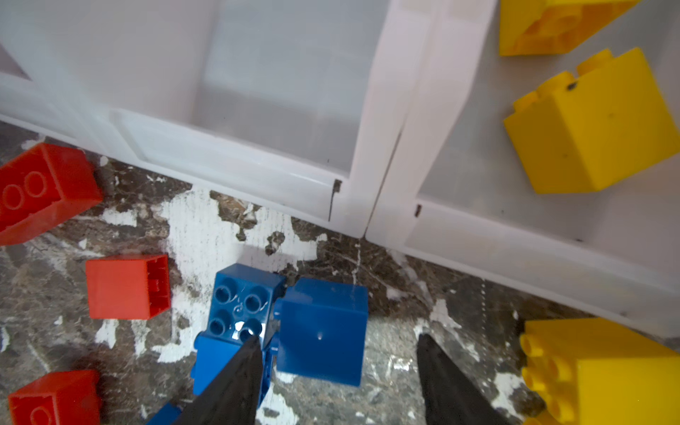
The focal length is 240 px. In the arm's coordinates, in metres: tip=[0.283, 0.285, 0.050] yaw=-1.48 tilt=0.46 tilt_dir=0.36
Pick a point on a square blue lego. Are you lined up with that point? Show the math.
Square blue lego: at (322, 310)
Going straight down, the gripper lands at: (338, 337)
Gap right in the image ≈ -0.007 m
Gap up in the image ≈ 0.011 m
Image right, in the arm's axes = (cos(yaw), sin(yaw)) = (cos(-1.48), sin(-1.48)) = (0.091, -0.996)
Image up, in the arm's axes = (-sin(yaw), cos(yaw)) = (0.996, 0.091)
Move = gap right · image right + gap up · image up = -0.007 · (0.091, -0.996) + 0.011 · (0.996, 0.091) = (0.010, 0.008) m
Target = tip + move = (0.283, 0.285) + (0.010, 0.008) = (0.293, 0.293) m
Length of the move = √(0.010² + 0.008²) = 0.013 m
Lined up (within 0.02 m)? 0.013 < 0.02, so yes
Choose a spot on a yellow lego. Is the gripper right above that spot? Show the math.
Yellow lego: at (591, 129)
Going straight down, the gripper lands at: (338, 337)
Gap right in the image ≈ 0.094 m
Gap up in the image ≈ 0.079 m
Image right, in the arm's axes = (cos(yaw), sin(yaw)) = (cos(-1.48), sin(-1.48)) = (0.091, -0.996)
Image up, in the arm's axes = (-sin(yaw), cos(yaw)) = (0.996, 0.091)
Move = gap right · image right + gap up · image up = 0.094 · (0.091, -0.996) + 0.079 · (0.996, 0.091) = (0.087, -0.086) m
Target = tip + move = (0.283, 0.285) + (0.087, -0.086) = (0.370, 0.199) m
Length of the move = √(0.087² + (-0.086)²) = 0.122 m
Lined up (within 0.02 m)? 0.122 ≥ 0.02, so no
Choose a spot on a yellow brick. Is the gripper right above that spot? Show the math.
Yellow brick: at (544, 27)
Going straight down, the gripper lands at: (338, 337)
Gap right in the image ≈ 0.084 m
Gap up in the image ≈ 0.122 m
Image right, in the arm's axes = (cos(yaw), sin(yaw)) = (cos(-1.48), sin(-1.48)) = (0.091, -0.996)
Image up, in the arm's axes = (-sin(yaw), cos(yaw)) = (0.996, 0.091)
Move = gap right · image right + gap up · image up = 0.084 · (0.091, -0.996) + 0.122 · (0.996, 0.091) = (0.129, -0.073) m
Target = tip + move = (0.283, 0.285) + (0.129, -0.073) = (0.412, 0.212) m
Length of the move = √(0.129² + (-0.073)²) = 0.148 m
Lined up (within 0.02 m)? 0.148 ≥ 0.02, so no
